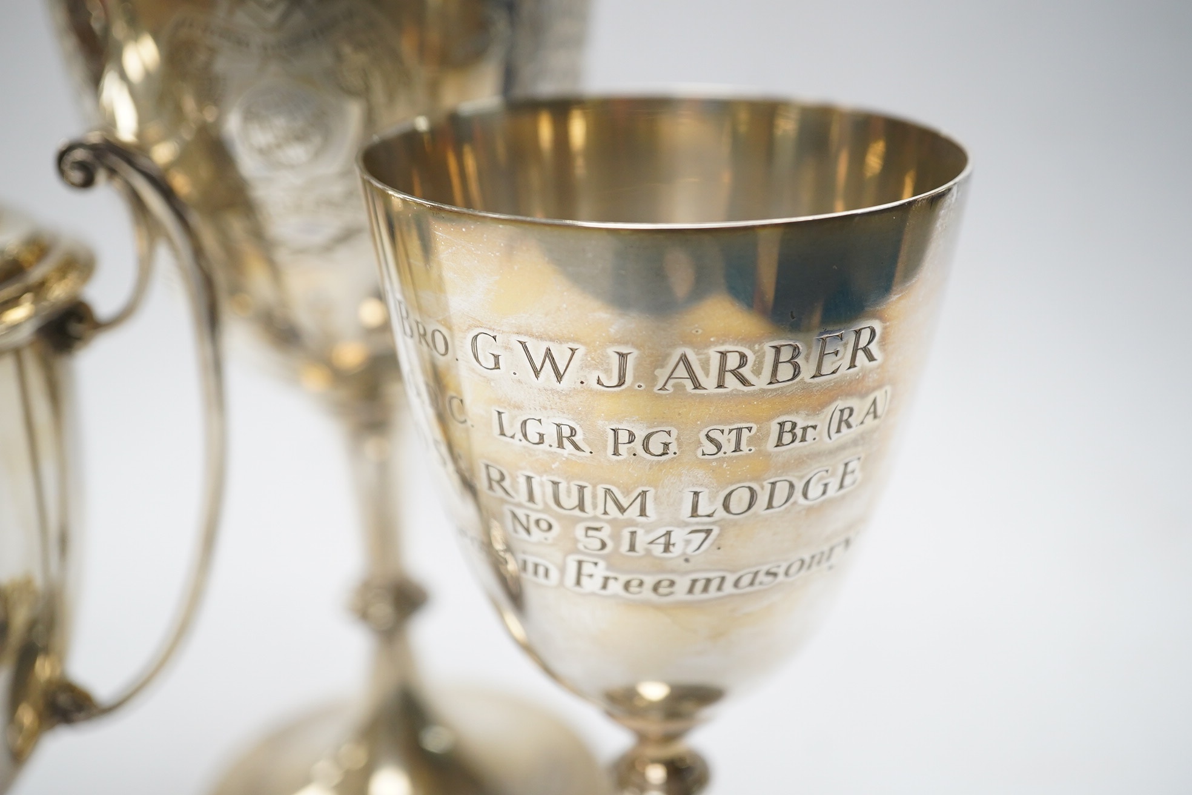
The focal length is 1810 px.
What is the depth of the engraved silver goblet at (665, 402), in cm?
19.5
